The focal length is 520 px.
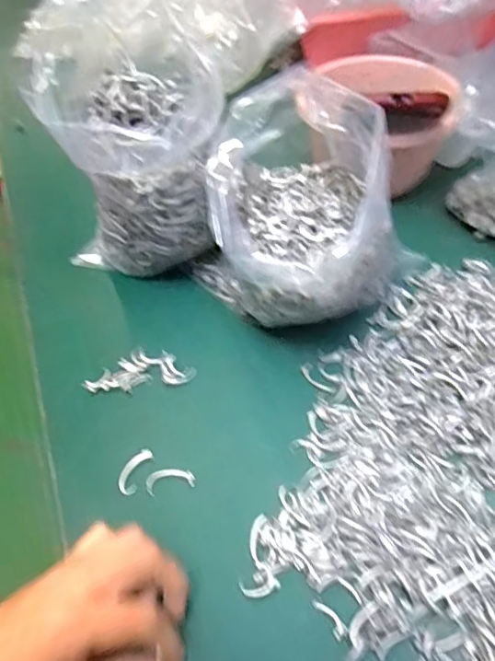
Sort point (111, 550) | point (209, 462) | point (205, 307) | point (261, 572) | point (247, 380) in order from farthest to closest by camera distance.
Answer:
1. point (205, 307)
2. point (247, 380)
3. point (209, 462)
4. point (261, 572)
5. point (111, 550)

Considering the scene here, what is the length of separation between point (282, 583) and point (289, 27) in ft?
1.857

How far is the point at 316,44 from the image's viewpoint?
0.597 metres

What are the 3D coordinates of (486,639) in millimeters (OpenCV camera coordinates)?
(123, 159, 267)

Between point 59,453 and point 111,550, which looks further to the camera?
point 59,453

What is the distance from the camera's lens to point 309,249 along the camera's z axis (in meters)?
0.348

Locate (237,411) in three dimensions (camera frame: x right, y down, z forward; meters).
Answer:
(-0.007, 0.057, 0.368)

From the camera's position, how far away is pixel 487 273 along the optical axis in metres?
0.436

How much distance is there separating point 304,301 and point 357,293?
6.3 centimetres

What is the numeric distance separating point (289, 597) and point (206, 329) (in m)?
0.203

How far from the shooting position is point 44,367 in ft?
1.316

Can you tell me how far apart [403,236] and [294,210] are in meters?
0.158

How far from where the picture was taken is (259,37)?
576 mm

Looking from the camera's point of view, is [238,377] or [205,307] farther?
[205,307]

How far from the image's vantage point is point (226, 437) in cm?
35.5

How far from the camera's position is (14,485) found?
1.190 meters

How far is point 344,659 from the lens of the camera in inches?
10.58

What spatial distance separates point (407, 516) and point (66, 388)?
0.827ft

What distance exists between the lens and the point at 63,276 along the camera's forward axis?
466mm

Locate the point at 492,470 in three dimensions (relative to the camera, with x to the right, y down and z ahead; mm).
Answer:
(153, 88, 325)

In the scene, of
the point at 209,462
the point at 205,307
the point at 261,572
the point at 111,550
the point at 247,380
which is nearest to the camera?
the point at 111,550

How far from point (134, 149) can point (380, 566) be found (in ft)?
0.999

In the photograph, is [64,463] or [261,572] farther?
[64,463]
